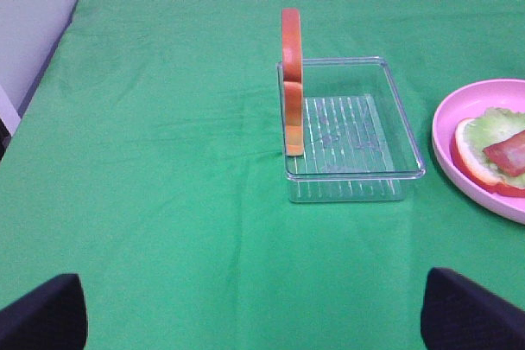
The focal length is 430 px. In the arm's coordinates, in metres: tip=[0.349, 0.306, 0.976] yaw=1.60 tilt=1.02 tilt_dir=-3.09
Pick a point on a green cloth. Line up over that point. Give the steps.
Green cloth: pixel (238, 300)
Spot straight below the gripper: below the image
Offset right in the image ≈ -0.013 m
Offset up in the image ≈ 0.104 m
Image right, in the arm's axes = (cos(yaw), sin(yaw)) = (cos(1.60), sin(1.60)) = (-0.029, 1.000)
Image up, in the arm's axes = (-sin(yaw), cos(yaw)) = (-1.000, -0.029)
Move = offset right * image right + offset up * image up = -0.013 * (-0.029, 1.000) + 0.104 * (-1.000, -0.029) = (-0.104, -0.016) m
Target = tip + move = (0.349, 0.306) + (-0.104, -0.016) = (0.245, 0.290) m
Distance to move = sqrt((-0.104)^2 + (-0.016)^2) = 0.105 m
Already lined up (within 0.02 m)? 0.105 >= 0.02, so no
